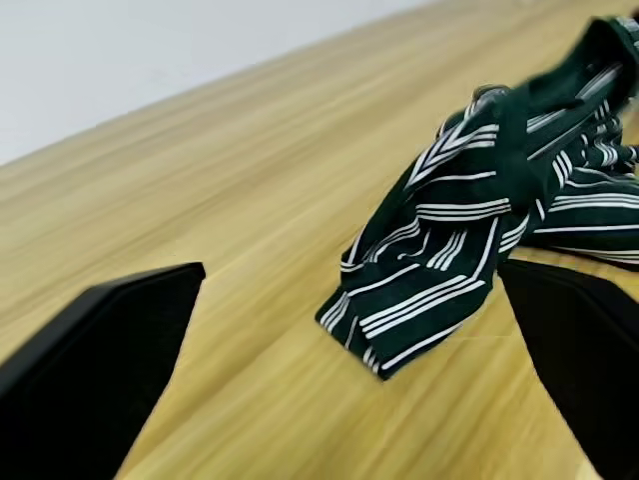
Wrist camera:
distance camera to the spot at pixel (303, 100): 456mm
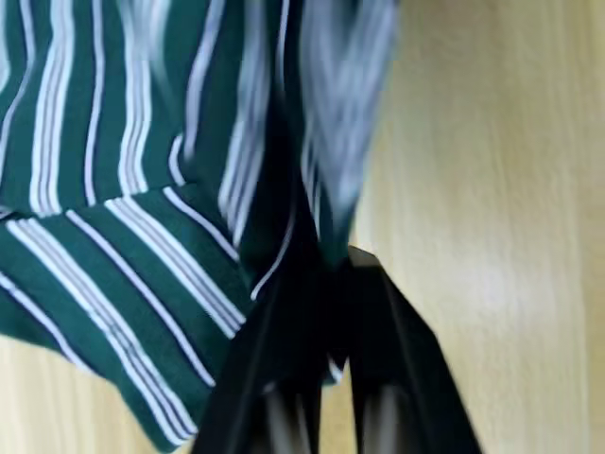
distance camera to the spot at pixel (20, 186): 136mm
